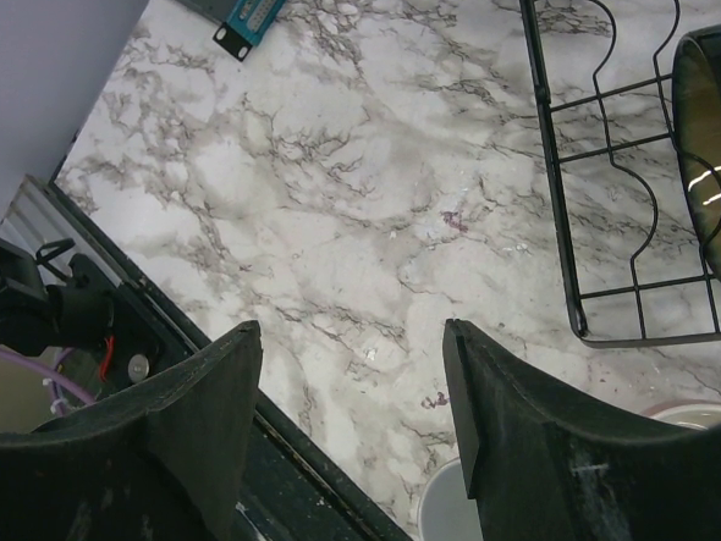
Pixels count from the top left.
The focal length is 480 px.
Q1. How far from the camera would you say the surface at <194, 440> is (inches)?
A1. ~3.7 inches

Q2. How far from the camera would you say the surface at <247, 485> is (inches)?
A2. ~16.1 inches

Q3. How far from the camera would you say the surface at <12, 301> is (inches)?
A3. ~16.3 inches

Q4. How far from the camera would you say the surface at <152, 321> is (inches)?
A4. ~19.8 inches

